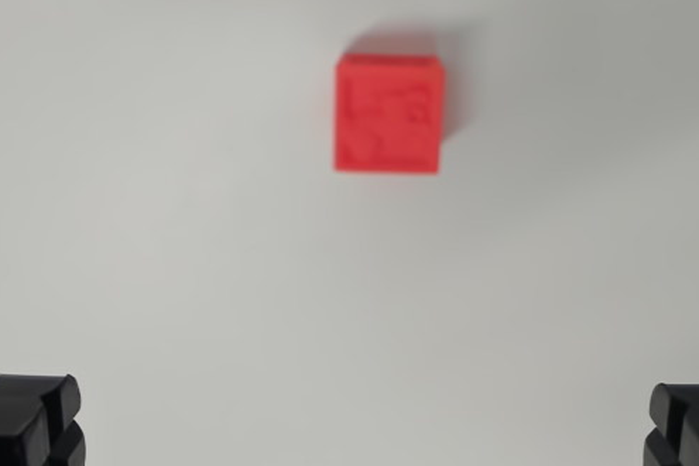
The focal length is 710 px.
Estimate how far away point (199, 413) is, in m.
0.466
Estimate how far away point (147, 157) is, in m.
0.417
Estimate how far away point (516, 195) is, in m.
0.419
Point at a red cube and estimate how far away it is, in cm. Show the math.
Location: (389, 93)
Edge pixels: (337, 112), (443, 115)
Size in pixels = √((443 − 337)² + (115 − 112)²) = 106 px
Physical size ≈ 5.3 cm
Depth = focal length × physical size / size in pixels = 710 × 5.3 / 106 = 35.5 cm
